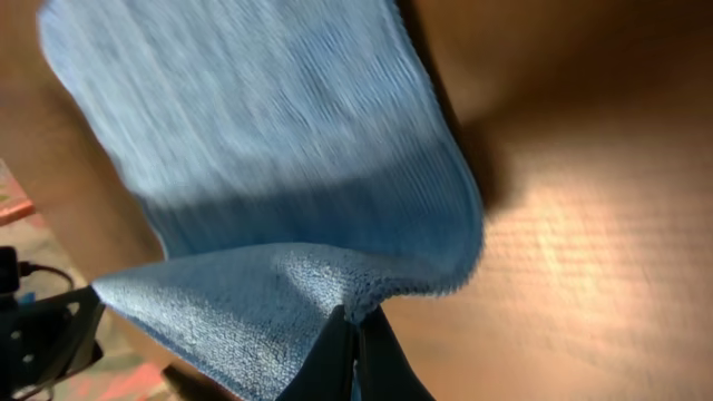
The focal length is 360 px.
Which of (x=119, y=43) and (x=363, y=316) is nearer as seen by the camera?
(x=363, y=316)

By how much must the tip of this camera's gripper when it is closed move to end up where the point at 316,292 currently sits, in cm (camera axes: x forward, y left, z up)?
(3.3, 1.3, 0.2)

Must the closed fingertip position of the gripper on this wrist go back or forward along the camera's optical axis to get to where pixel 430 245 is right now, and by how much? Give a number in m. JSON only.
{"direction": "forward", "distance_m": 0.039}

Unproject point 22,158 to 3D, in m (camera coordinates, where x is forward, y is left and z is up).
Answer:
(0.596, 0.550, 0.067)

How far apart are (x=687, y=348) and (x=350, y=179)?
0.115 m

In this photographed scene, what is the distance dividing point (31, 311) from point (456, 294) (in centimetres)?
32.5

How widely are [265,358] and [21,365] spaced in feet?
0.849

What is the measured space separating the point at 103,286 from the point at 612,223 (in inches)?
12.09

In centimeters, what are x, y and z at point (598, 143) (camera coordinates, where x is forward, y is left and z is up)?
(9.1, -6.2, 1.4)

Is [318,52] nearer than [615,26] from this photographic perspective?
No

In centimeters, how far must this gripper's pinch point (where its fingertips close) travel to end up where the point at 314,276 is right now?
3.5

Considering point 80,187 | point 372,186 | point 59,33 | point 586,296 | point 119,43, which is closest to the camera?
point 586,296

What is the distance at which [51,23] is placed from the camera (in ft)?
0.860

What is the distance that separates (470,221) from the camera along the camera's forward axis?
12.1 centimetres

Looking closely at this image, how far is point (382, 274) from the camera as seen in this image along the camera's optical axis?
107 millimetres

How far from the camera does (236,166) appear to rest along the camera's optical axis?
19.2 centimetres

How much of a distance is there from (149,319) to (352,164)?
154 mm

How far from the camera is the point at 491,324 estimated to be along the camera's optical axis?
14.0 centimetres

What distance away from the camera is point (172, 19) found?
171 millimetres

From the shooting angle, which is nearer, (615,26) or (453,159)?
(615,26)

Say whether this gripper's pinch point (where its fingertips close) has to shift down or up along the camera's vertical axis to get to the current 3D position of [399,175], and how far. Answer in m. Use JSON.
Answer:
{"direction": "up", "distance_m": 0.043}

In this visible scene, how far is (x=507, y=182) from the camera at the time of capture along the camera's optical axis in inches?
4.34

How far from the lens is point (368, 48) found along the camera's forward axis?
11.4 cm

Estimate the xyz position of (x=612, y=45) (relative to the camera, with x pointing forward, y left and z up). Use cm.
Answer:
(8.1, -5.9, 3.5)

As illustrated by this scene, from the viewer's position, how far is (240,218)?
0.710ft

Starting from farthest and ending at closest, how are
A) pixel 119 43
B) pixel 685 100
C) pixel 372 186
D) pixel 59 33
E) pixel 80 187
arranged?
pixel 80 187 → pixel 59 33 → pixel 119 43 → pixel 372 186 → pixel 685 100
